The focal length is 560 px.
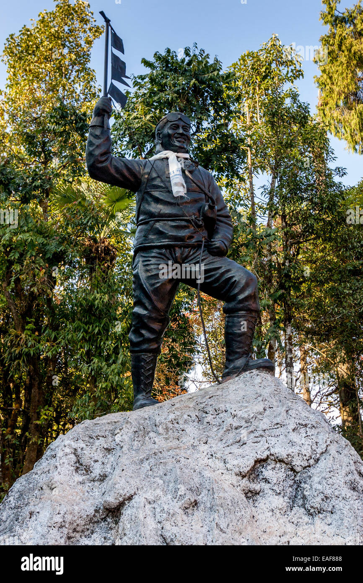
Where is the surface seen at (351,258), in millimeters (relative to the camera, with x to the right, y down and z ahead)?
(3440, -666, 11336)

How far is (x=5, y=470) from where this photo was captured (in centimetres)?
1111

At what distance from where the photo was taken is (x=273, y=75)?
12.5 m

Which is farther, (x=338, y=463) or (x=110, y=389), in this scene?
(x=110, y=389)

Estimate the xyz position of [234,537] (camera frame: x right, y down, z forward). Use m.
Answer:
(0.22, 1.01, 2.30)

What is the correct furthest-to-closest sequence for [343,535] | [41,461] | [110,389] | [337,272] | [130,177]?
1. [337,272]
2. [110,389]
3. [130,177]
4. [41,461]
5. [343,535]

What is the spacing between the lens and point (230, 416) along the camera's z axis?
3.03 metres

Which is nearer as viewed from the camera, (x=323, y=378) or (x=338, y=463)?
(x=338, y=463)

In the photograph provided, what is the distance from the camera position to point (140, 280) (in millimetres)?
3865

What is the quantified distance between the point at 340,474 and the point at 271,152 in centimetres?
984

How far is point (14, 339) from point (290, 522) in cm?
870

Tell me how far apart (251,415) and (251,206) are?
936 centimetres

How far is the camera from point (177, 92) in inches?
356

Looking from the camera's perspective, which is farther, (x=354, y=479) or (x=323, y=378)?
(x=323, y=378)

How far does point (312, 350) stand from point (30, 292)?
6216mm

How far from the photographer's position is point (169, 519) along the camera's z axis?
2328 mm

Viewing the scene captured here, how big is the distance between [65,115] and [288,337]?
585cm

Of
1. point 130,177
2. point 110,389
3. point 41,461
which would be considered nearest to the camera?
point 41,461

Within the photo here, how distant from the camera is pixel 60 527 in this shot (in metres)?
2.50

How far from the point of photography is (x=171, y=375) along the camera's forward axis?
10.3 metres

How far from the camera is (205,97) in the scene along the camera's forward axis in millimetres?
9305

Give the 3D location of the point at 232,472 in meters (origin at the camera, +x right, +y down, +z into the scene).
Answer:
(0.24, 0.86, 2.65)

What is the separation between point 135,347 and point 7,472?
8.68m
